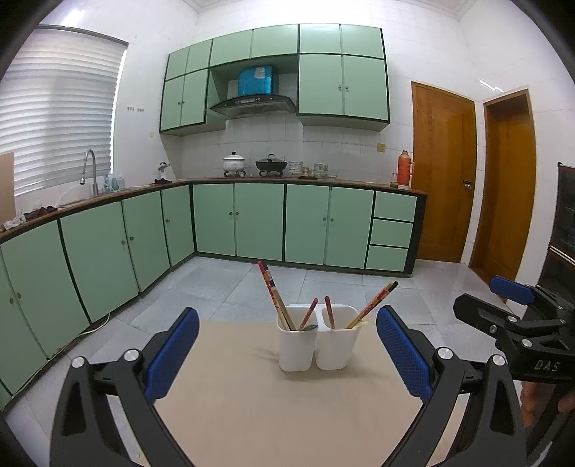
Q1. Guess how far the beige table @ <251, 412> is from the lens.
A: 0.06 m
B: 0.29 m
C: 0.10 m
D: 0.17 m
A1. B: 0.29 m

Q2. The tiled floor @ <413, 298> vs the point at <440, 320>: is the first one farther from the camera?
A: No
B: Yes
A2. B: Yes

Q3. From this vantage point, how far off is the point at <134, 147>?
A: 2.69 m
B: 1.64 m
A3. B: 1.64 m

